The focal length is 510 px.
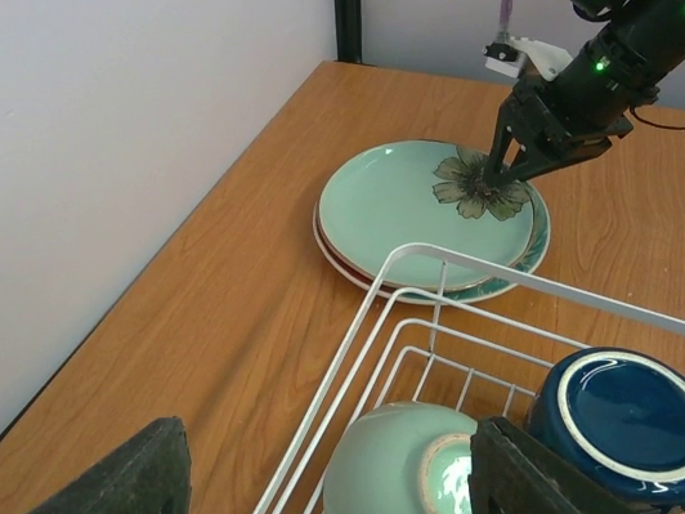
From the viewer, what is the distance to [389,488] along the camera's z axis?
252 mm

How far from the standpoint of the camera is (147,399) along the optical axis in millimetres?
390

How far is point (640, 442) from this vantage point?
246mm

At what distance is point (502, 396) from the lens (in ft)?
1.243

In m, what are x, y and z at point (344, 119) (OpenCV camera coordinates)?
(0.002, -0.172, 0.634)

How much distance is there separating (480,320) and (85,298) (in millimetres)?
341

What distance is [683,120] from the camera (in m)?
0.590

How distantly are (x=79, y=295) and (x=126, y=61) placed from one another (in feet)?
0.659

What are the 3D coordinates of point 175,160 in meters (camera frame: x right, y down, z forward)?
(-0.165, -0.096, 0.493)

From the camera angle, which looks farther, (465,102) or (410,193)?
(465,102)

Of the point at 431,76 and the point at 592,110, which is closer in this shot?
the point at 592,110

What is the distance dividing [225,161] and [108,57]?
200 mm

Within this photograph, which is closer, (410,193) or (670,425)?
(670,425)

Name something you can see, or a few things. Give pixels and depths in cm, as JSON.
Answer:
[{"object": "cup", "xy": [408, 501], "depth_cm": 24.6}]

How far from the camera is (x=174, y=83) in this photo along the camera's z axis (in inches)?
18.23

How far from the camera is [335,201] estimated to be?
19.17 inches

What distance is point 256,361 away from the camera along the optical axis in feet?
1.341

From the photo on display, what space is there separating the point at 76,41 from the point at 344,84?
1.288ft
